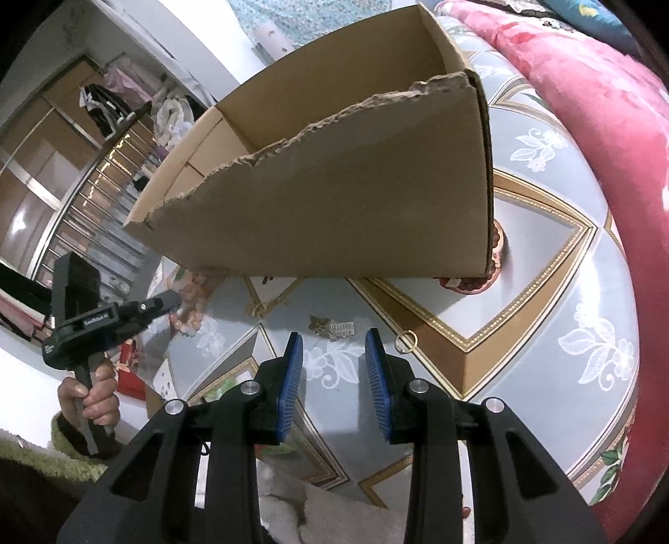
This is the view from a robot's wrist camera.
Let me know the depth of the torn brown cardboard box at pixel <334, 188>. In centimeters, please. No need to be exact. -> It's about 9 centimeters away.
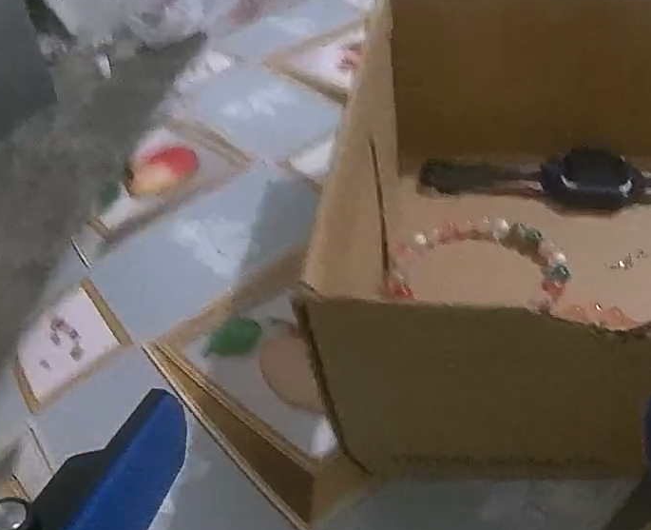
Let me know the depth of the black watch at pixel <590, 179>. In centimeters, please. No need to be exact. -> It's about 31 centimeters away.
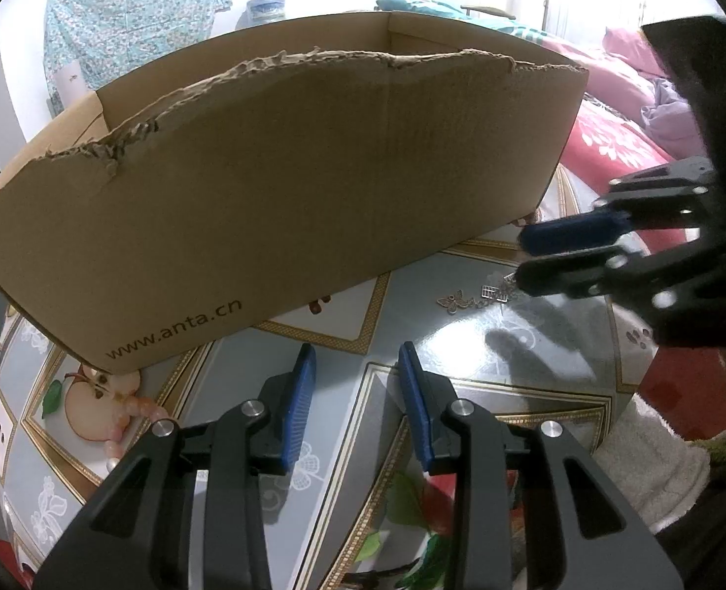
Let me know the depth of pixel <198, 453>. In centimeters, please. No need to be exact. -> It's about 7 centimeters away.
